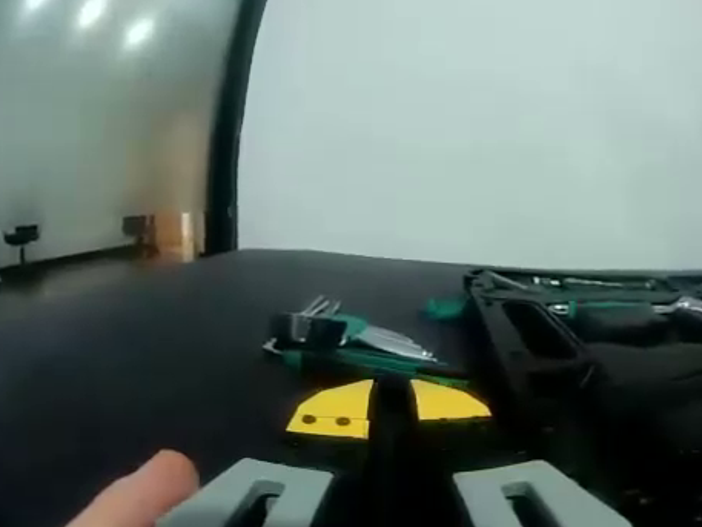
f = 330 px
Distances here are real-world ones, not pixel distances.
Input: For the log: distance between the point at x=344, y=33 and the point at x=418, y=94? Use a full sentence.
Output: Going straight from the point at x=344, y=33 to the point at x=418, y=94 covers 8.8 in.
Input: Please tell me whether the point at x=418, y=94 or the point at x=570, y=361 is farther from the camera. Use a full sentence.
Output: In terms of distance to the camera, between the point at x=418, y=94 and the point at x=570, y=361 the larger belongs to the point at x=418, y=94.
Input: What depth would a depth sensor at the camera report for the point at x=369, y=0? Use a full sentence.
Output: The depth of the point at x=369, y=0 is 21.5 in.
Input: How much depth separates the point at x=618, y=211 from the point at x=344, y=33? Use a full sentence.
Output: In this image, the point at x=344, y=33 is behind the point at x=618, y=211 by roughly 3.1 in.
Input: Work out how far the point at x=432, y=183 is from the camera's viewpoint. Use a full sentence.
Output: The distance between the lens and the point at x=432, y=183 is 23.3 in.
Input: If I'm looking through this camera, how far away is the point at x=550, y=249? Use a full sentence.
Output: The point at x=550, y=249 has a depth from the camera of 21.8 in.
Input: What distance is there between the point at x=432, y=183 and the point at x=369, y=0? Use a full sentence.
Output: The distance separating the point at x=432, y=183 and the point at x=369, y=0 is roughly 17.6 in.
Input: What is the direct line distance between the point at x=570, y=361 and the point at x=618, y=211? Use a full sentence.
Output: The direct distance between the point at x=570, y=361 and the point at x=618, y=211 works out to 23.3 in.
